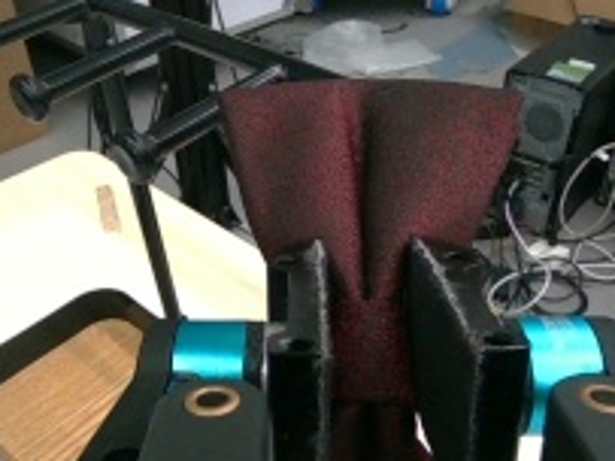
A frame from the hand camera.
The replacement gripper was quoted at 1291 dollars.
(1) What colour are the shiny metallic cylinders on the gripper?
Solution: They are a bright turquoise blue.
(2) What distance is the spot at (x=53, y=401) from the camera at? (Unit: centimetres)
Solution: 31.4 cm
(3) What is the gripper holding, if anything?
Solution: A piece of dark red fabric.
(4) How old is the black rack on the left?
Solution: Can't tell from the photo.
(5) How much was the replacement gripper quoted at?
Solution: 1291 dollars.
